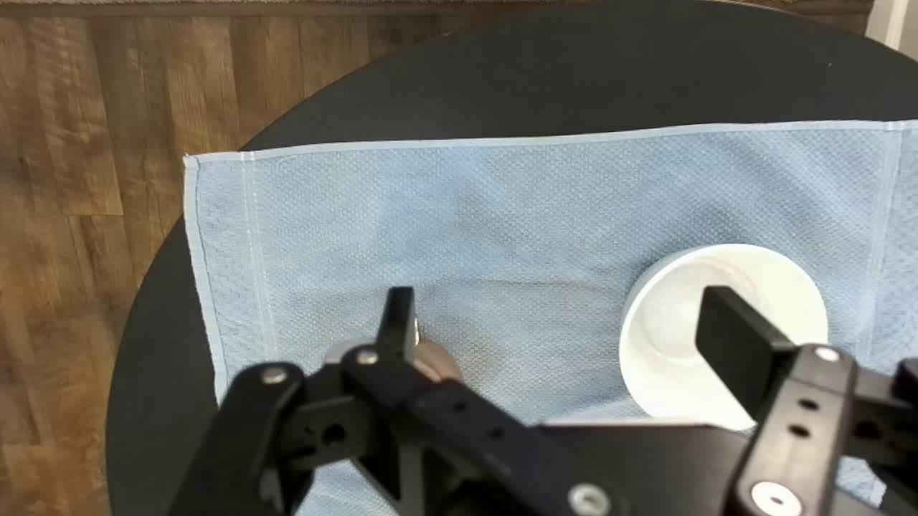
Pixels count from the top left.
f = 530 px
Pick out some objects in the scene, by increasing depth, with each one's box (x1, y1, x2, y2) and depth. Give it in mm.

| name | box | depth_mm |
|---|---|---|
| white bowl | [619, 244, 828, 430] | 471 |
| light blue towel | [185, 122, 918, 423] | 472 |

